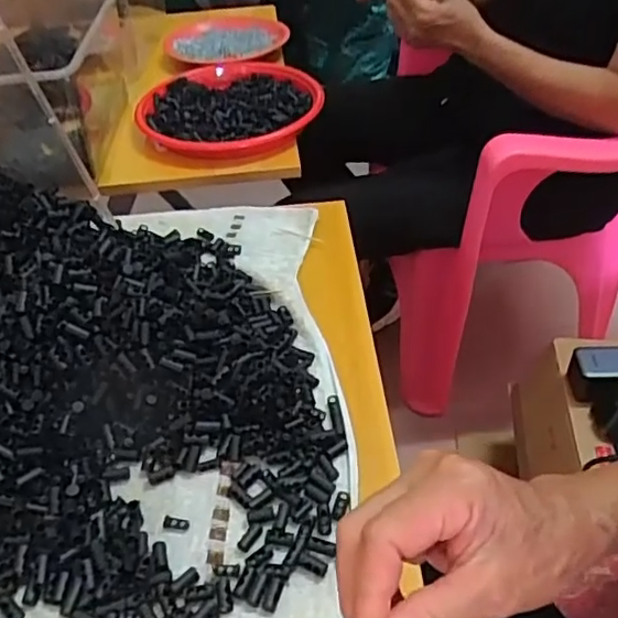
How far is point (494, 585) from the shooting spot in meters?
0.27

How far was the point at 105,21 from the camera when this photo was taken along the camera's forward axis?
3.192ft

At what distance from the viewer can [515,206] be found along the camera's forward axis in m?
0.86

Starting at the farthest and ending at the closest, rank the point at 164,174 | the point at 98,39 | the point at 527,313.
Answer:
the point at 527,313 > the point at 98,39 > the point at 164,174

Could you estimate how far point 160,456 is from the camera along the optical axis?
0.47 metres

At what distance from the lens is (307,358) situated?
52.9 cm

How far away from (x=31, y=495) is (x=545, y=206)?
72.9cm

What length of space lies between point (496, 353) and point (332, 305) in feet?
2.42

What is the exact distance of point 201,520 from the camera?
43.7 centimetres

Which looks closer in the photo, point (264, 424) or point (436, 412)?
point (264, 424)

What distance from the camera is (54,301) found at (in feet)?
1.63

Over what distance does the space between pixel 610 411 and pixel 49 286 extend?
2.210ft

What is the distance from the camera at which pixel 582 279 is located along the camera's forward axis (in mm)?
1018

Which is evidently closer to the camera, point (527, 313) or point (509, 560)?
point (509, 560)

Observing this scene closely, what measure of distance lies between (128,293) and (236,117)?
37.7 centimetres

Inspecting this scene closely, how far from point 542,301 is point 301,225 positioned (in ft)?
2.36

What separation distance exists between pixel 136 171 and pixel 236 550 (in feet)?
1.74

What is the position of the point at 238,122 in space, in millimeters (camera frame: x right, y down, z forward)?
(-88, -232, 800)

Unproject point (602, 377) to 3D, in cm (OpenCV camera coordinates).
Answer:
(36.4, 8.5, 80.0)

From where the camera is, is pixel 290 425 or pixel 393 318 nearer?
pixel 290 425

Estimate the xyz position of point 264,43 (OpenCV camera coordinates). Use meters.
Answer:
(-0.070, -0.423, 1.021)

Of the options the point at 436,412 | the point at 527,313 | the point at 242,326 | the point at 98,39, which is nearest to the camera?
the point at 242,326

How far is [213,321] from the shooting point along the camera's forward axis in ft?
1.71
